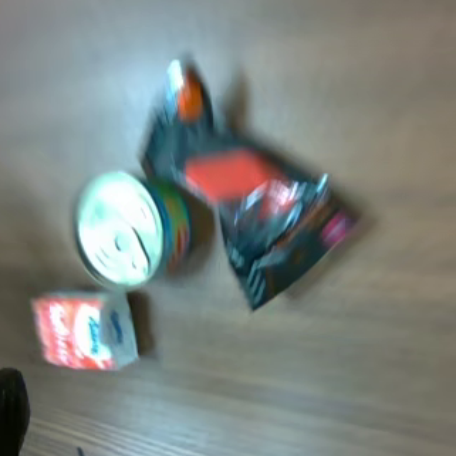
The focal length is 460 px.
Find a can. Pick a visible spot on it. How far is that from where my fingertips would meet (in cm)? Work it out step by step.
Where the fingertips would meet: at (248, 392), depth ~ 9.5 cm
Can: at (132, 223), depth ~ 28.4 cm
Ahead = object depth - fingertip depth = 28.4 - 9.5 = 18.9 cm
Right of the fingertips ~ -7.2 cm
Down from the fingertips ~ -3.5 cm
Straight-line distance = sqrt(ahead**2 + right**2 + down**2) = sqrt(18.9**2 + (-7.2)**2 + (-3.5)**2) = 20.5 cm
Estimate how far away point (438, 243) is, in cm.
23.9
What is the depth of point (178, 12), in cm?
28.9
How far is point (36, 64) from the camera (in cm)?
34.7
